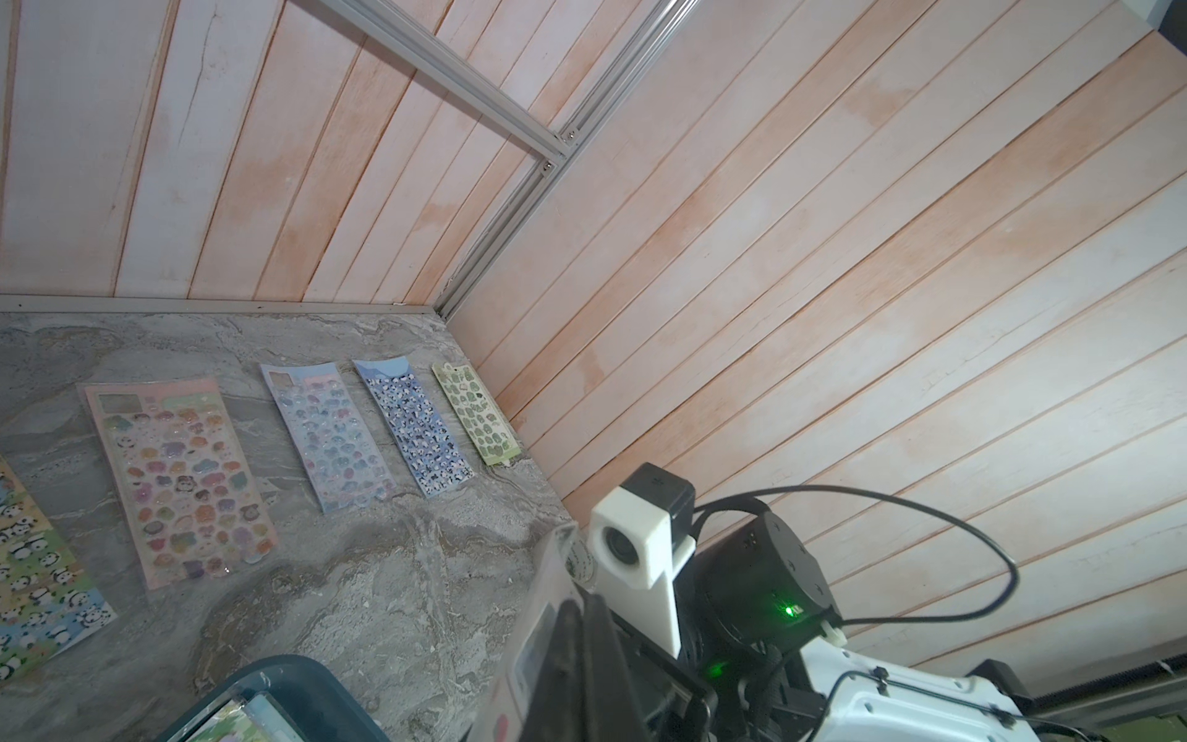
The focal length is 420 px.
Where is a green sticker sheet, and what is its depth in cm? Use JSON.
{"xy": [484, 421], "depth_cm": 72.6}
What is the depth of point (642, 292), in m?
0.711
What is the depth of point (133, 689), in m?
0.294
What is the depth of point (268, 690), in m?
0.320
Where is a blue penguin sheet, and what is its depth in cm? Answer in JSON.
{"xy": [434, 459], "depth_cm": 60.0}
